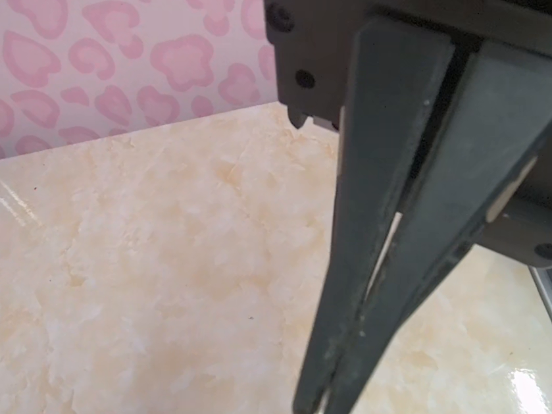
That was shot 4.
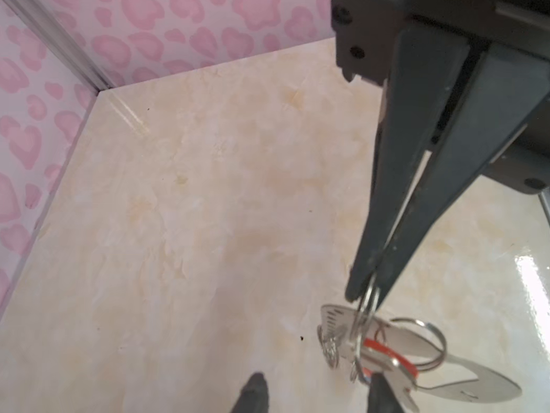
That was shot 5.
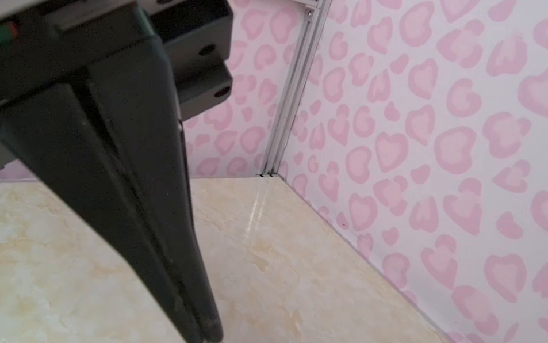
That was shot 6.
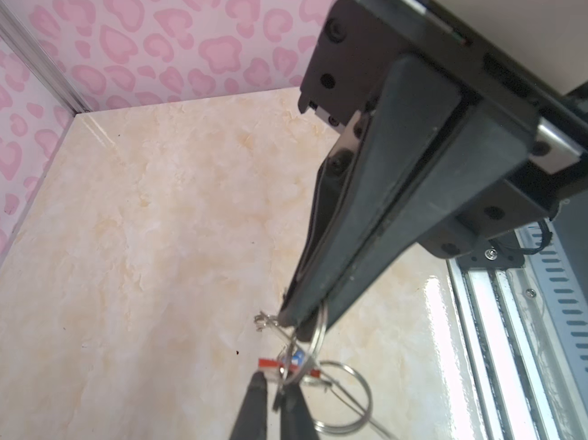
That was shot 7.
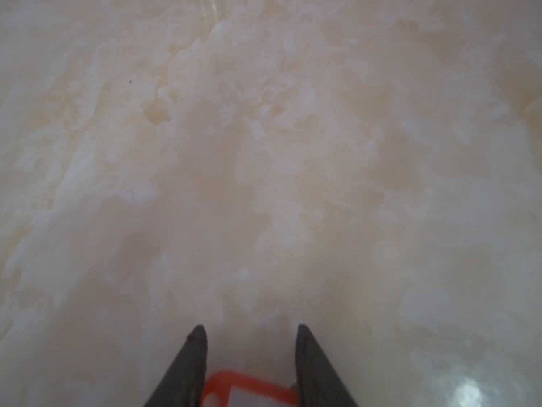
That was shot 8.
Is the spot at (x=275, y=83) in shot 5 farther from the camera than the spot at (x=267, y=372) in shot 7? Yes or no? Yes
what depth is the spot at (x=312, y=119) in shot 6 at 36.3 inches
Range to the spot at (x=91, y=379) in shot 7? 15.0 inches
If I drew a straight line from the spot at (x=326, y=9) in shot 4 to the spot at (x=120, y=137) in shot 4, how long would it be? 23.6 inches
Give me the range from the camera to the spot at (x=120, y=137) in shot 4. 25.9 inches
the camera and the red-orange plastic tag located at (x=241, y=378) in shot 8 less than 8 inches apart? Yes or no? Yes
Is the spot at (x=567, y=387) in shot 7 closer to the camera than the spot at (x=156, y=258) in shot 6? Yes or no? No
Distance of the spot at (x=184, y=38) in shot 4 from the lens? 25.3 inches
